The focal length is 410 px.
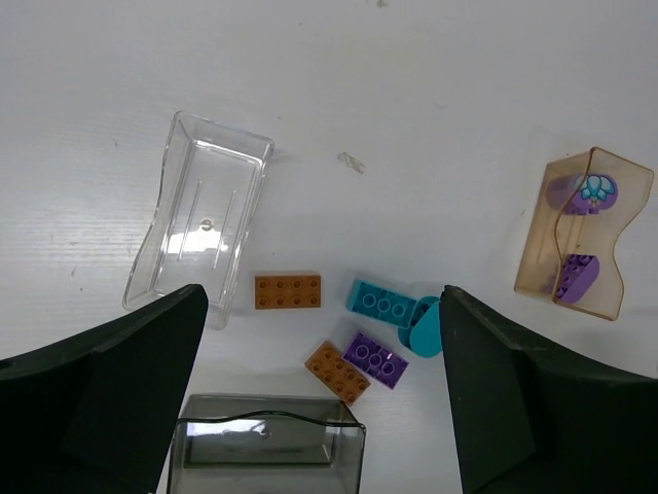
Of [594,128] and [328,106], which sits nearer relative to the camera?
[328,106]

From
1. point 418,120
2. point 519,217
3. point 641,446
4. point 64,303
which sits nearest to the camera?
point 641,446

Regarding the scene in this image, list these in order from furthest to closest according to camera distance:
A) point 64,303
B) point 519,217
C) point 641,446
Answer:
point 519,217 > point 64,303 > point 641,446

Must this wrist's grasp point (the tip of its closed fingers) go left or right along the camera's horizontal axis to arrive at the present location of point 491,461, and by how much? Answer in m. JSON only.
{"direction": "right", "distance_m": 0.044}

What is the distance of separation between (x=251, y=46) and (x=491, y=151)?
0.273 m

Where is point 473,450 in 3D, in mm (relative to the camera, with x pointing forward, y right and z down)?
(106, 38, 53)

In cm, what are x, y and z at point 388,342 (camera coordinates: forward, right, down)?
(41.9, 6.1, 9.5)

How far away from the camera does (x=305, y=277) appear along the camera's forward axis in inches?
15.37

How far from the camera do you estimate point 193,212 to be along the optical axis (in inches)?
14.80

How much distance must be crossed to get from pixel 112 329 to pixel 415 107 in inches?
15.38

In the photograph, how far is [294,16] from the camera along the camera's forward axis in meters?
0.393

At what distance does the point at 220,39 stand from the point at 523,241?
37.9 centimetres

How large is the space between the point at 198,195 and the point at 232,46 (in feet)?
0.475

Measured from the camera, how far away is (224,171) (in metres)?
0.381

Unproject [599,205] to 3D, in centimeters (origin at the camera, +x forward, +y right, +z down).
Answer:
(43.2, 29.2, -4.9)

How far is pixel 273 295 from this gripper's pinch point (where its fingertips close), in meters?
0.241

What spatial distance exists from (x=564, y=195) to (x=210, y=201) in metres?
0.362

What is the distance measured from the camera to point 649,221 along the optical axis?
1.598ft

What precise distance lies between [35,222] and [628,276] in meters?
0.635

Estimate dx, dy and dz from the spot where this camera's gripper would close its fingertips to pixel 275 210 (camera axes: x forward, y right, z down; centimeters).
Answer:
(24.3, -4.6, -5.6)

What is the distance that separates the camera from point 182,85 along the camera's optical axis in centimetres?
37.2

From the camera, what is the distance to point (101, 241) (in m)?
0.360

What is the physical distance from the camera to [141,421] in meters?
0.103

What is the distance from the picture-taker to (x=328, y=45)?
1.313 feet

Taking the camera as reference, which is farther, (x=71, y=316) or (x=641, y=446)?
(x=71, y=316)

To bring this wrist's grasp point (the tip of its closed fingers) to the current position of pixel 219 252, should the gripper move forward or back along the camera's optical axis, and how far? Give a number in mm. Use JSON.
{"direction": "forward", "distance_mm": 232}

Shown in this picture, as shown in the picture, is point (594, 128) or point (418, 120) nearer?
point (418, 120)
